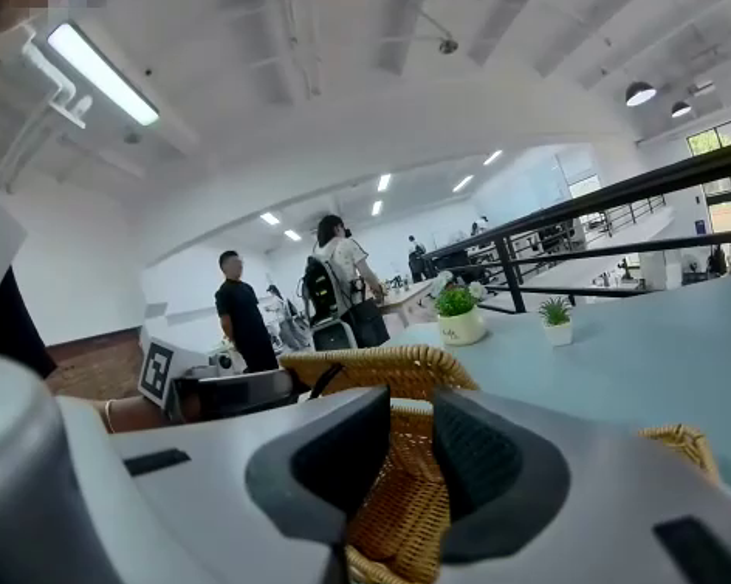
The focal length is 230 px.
Is the camera more than 2m away from the surface at (239, 191)? True or false? -> true
distance from the surface at (234, 164) to the surface at (239, 191), in metres? Roughly is fine. Number only. -> 0.3
How far apart are the surface at (541, 115) and the surface at (363, 209) in real space, point to point, in metres? Roughly is fine. Number only. -> 3.8
What's the distance from my viewpoint to the surface at (234, 164), in metres? Roughly is fine. Number only. -> 2.4
The surface at (394, 54) from the surface at (408, 463), distance, in metres? Roughly is fine. Number only. -> 3.5
For this image, determine the depth of the surface at (408, 463). Use metres. Roughly is fine. Number only. -> 0.2
